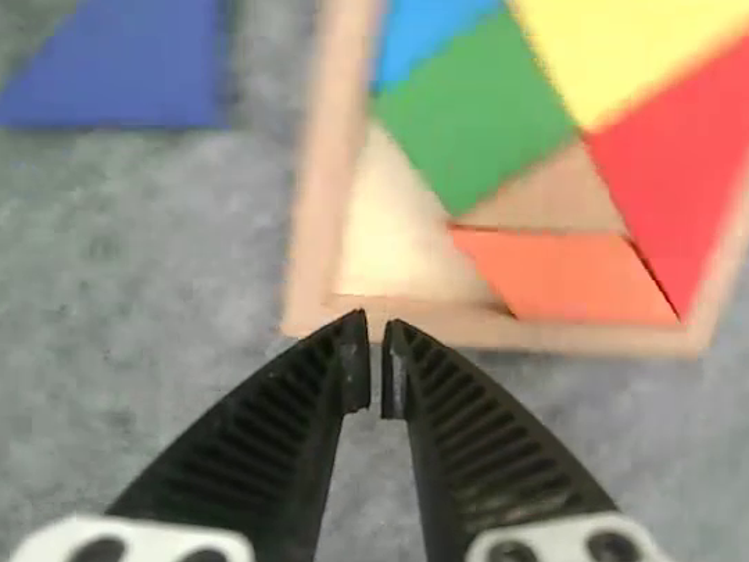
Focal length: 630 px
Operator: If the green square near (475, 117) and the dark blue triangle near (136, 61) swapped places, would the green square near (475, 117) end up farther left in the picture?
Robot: yes
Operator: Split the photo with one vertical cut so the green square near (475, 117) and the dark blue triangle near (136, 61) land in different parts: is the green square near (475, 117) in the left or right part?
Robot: right
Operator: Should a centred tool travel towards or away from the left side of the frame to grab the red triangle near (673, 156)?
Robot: away from
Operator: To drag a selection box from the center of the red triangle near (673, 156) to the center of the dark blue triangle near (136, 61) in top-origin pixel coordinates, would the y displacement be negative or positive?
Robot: negative
